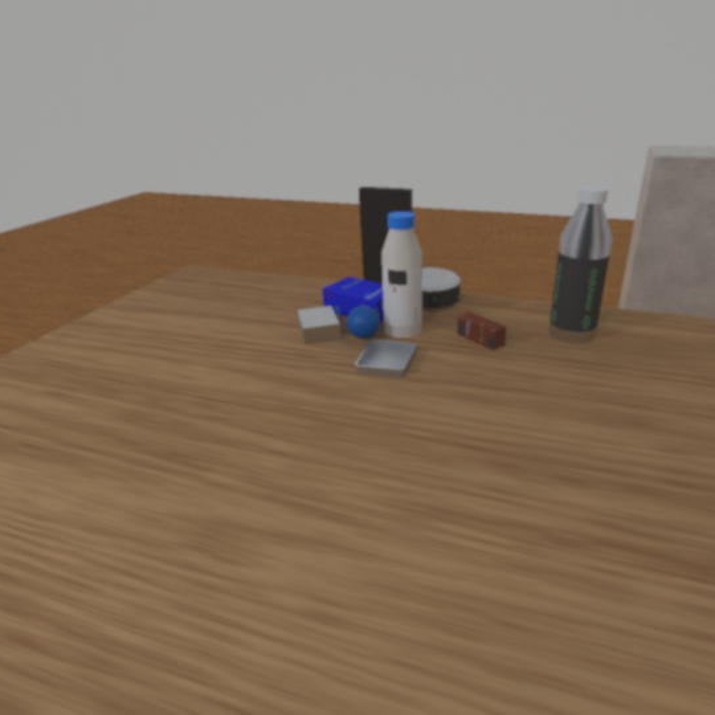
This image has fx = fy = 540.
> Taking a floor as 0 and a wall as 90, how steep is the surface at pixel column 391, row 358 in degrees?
0
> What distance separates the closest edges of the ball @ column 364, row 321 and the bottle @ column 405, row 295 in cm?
0.9
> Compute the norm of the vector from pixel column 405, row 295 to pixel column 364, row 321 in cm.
5.6
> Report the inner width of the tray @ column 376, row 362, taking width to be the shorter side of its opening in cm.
5.1
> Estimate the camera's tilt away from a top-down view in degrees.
62
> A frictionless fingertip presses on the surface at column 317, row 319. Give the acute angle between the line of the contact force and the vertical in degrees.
1
